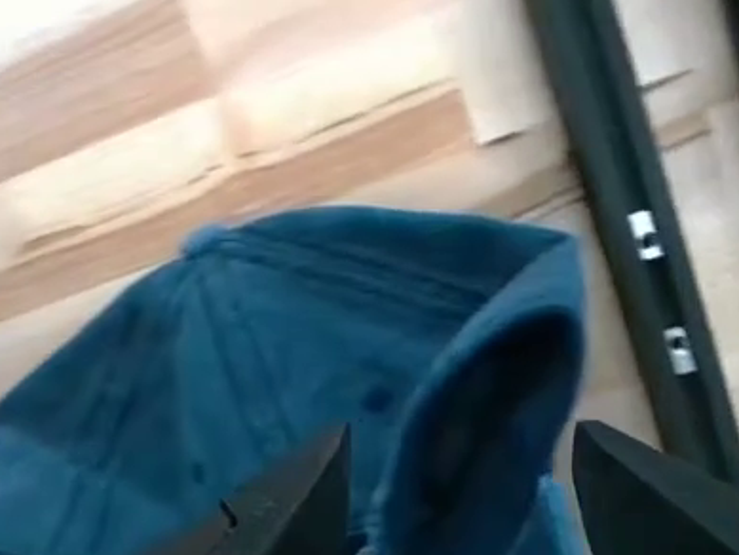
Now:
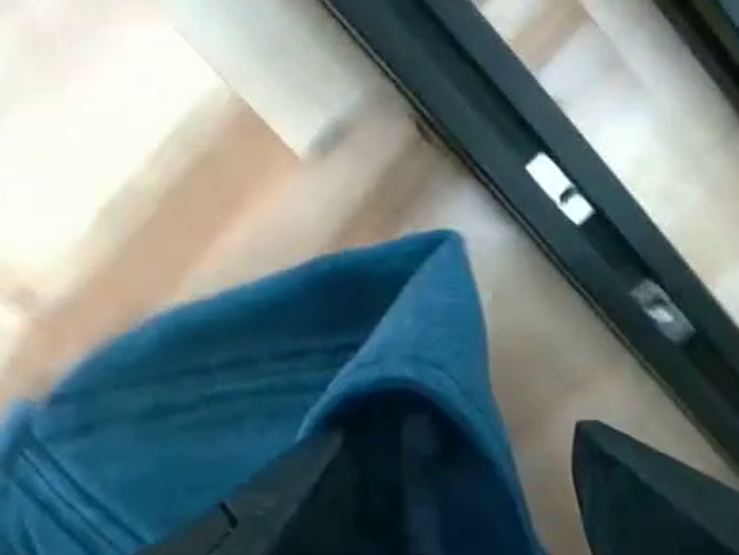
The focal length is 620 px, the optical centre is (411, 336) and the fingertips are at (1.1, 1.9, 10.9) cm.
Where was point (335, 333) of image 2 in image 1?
[453, 274]
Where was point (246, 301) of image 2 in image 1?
[399, 223]
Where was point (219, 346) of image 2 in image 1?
[366, 245]
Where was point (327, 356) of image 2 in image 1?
[440, 288]
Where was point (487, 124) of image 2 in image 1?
[615, 174]
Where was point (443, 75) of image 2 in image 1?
[600, 127]
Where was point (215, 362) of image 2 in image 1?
[360, 255]
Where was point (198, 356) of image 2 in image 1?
[349, 245]
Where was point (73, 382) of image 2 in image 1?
[255, 225]
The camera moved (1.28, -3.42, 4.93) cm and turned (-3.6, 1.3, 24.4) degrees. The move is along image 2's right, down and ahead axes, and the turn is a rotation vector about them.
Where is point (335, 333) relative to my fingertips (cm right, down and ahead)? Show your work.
Match in image 1: (453, 274)
Lens distortion: small
Corrected for the turn = (453, 274) rotated by (3.6, -1.3, -24.4) degrees = (402, 227)
Parallax in y = 227 - 333 = -106 px
Pixels from centre = 227 - 336 = -109 px
Depth = (focal length × move down - pixels from centre × move ahead) / parallax = (620 × (-3.42) - (-109) × 4.93) / (-106) = (-2120.4 - (-537.37)) / (-106) = -1583.03 / (-106) = 14.9 cm
Right of the camera = (x - centre x) × depth / focal length = (335 - 411) × 14.9 / 620 = -1.8 cm
Down from the camera = (y - centre y) × depth / focal length = (333 - 336) × 14.9 / 620 = -0.1 cm
From the fingertips = (right, down, depth) - fingertips = (-1.8, -0.1, 14.9) - (1.1, 1.9, 10.9) = (-2.9, -2.0, 4.0) cm
Between the fingers? no
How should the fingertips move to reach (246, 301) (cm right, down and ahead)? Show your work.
Match in image 1: (399, 223)
Lens distortion: small
Corrected for the turn = (399, 223) rotated by (3.6, -1.3, -24.4) degrees = (331, 202)
Parallax in y = 202 - 301 = -99 px
Pixels from centre = 202 - 336 = -134 px
Depth = (focal length × move down - pixels from centre × move ahead) / parallax = (620 × (-3.42) - (-134) × 4.93) / (-99) = (-2120.4 - (-660.62)) / (-99) = -1459.78 / (-99) = 14.7 cm
Right of the camera = (x - centre x) × depth / focal length = (246 - 411) × 14.7 / 620 = -3.9 cm
Down from the camera = (y - centre y) × depth / focal length = (301 - 336) × 14.7 / 620 = -0.8 cm
From the fingertips = (right, down, depth) - fingertips = (-3.9, -0.8, 14.7) - (1.1, 1.9, 10.9) = (-5.0, -2.7, 3.8) cm
Between the fingers? no
